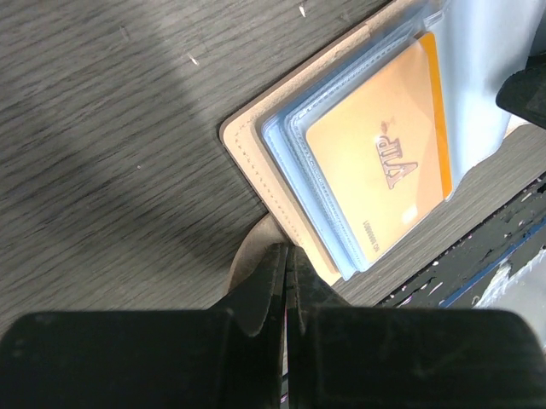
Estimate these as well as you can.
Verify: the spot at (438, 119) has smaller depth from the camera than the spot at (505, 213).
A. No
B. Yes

B. Yes

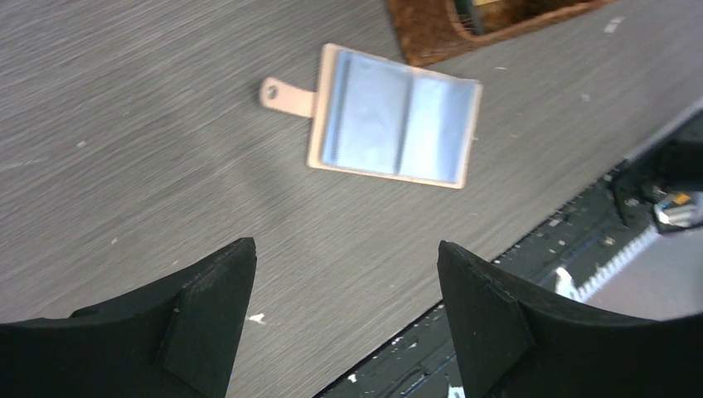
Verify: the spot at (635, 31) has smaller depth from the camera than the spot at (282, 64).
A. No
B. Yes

A. No

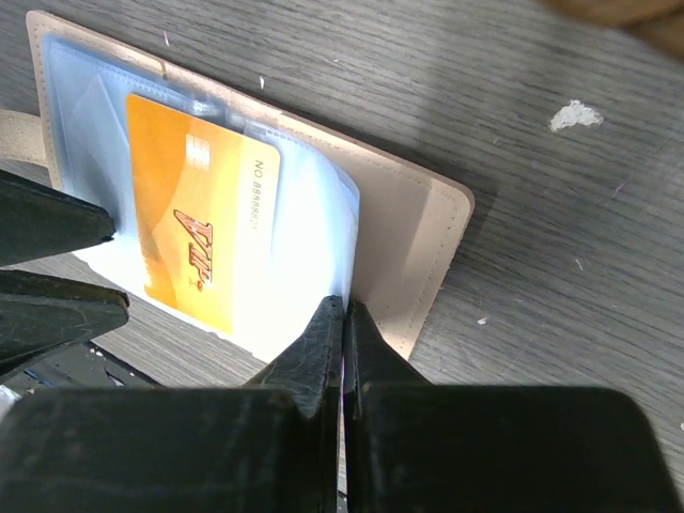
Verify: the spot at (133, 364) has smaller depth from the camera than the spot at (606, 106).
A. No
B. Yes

A. No

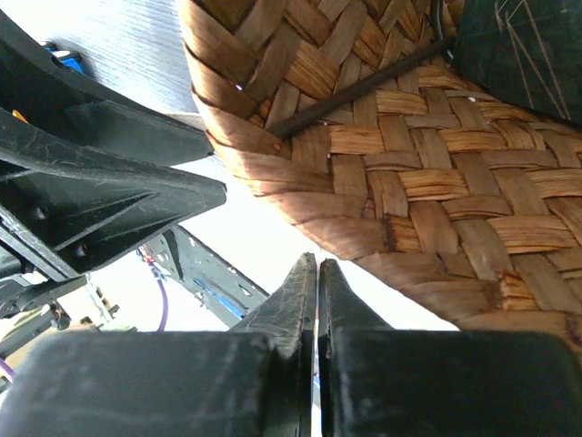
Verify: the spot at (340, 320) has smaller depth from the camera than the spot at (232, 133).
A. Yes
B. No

B. No

